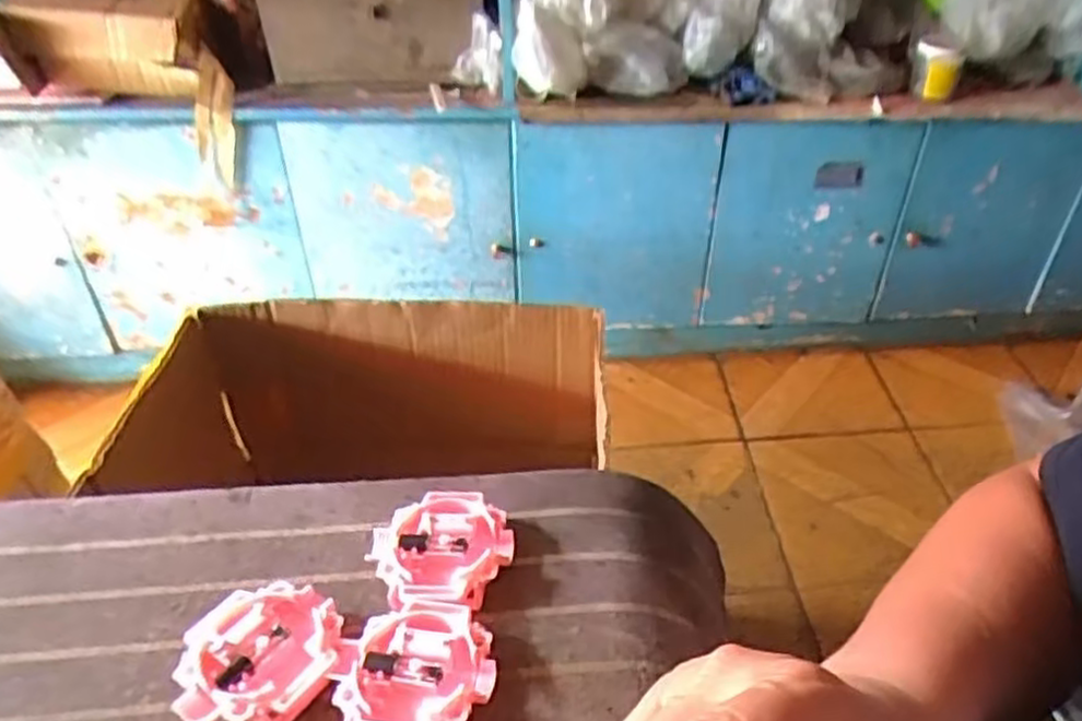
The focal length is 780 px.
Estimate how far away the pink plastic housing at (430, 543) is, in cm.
31.8
